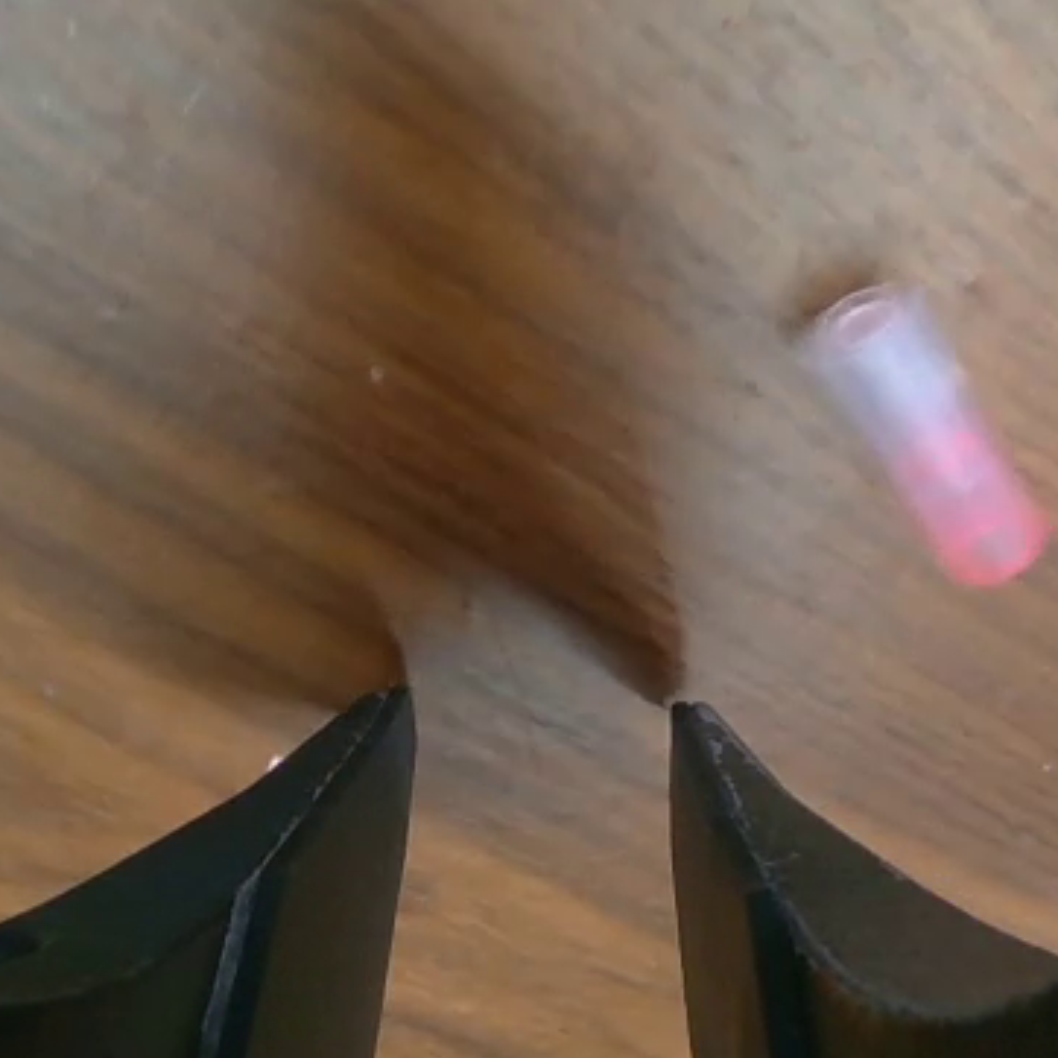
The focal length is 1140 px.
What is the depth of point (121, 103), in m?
0.110
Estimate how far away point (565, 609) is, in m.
0.148
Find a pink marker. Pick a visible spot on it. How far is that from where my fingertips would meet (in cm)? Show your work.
Where the fingertips would meet: at (537, 724), depth ≈ 14.8 cm
Pink marker: at (884, 358), depth ≈ 13.3 cm
Forward = object depth - fingertip depth = 13.3 - 14.8 = -1.5 cm
Right of the fingertips ≈ 4.1 cm
Down from the fingertips ≈ -4.5 cm
Distance = √(forward² + right² + down²) = √((-1.5)² + 4.1² + (-4.5)²) = 6.3 cm
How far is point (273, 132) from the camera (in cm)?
11.3
